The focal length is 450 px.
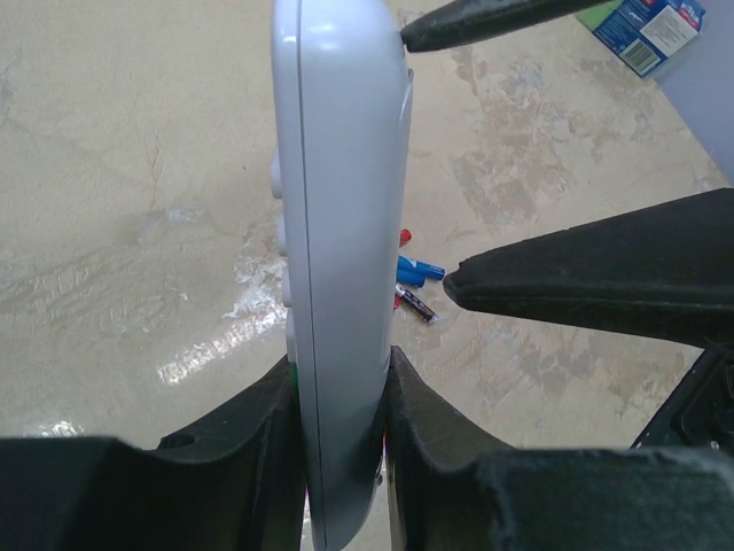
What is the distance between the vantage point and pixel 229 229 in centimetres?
31.2

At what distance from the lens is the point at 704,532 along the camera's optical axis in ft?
0.097

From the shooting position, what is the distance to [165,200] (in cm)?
30.2

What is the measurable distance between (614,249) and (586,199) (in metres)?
0.424

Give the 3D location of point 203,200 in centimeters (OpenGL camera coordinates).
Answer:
(-12.0, 5.5, -31.2)

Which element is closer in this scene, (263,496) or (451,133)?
(263,496)

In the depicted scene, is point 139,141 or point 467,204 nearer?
point 139,141

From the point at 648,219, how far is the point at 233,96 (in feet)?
1.085

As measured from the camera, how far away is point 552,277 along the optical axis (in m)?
0.081

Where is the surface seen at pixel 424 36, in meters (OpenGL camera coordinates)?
(0.008, 0.039, -0.070)

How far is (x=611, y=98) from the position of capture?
537 millimetres

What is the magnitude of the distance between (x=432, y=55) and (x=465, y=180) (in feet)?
0.459

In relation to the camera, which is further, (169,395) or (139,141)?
(139,141)

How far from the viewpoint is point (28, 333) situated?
25.0 cm

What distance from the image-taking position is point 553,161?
1.512 ft

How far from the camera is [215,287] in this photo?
0.296m

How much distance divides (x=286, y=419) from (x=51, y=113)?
1.030 ft

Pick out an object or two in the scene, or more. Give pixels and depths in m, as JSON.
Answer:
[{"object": "remote", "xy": [346, 230], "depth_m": 0.070}]
